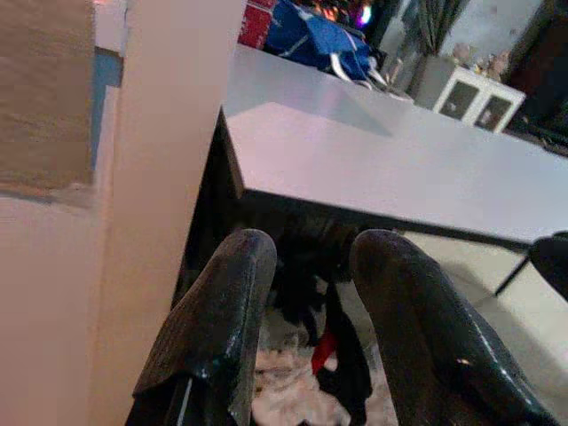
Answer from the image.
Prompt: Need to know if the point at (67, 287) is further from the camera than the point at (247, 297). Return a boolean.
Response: true

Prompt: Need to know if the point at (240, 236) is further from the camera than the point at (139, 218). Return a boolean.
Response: false

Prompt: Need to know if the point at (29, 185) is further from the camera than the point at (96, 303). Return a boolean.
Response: false

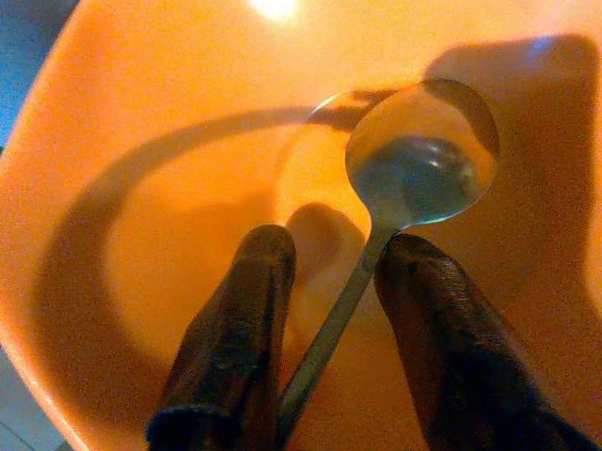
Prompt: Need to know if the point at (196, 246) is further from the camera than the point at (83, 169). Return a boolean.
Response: true

